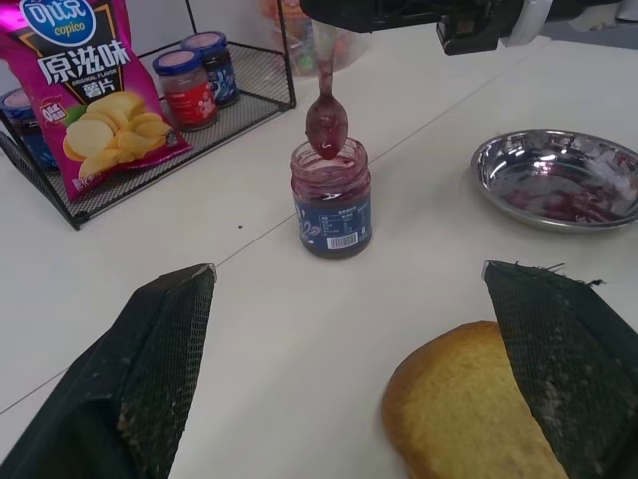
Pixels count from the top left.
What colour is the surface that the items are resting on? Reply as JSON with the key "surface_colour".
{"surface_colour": "white"}
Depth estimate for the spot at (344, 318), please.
Roughly 27.4cm
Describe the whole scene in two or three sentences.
A white tabletop holds an open jar of dark red spread, with a spoon held over it by a black gripper. A shiny metal dish with red residue is on the right, and a golden-brown, bread-like item is near the bottom. At the upper left, a black wire rack holds a pink bag of chips and some closed jars, while two dark gripper fingers reach in from the lower edges.
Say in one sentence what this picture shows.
A spoon coated in dark red jam is held above an open glass jar on a white table, with a metal dish, a round piece of bread-like food and a wire rack of groceries around it.
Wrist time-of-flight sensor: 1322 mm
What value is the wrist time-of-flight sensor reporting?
1322 mm
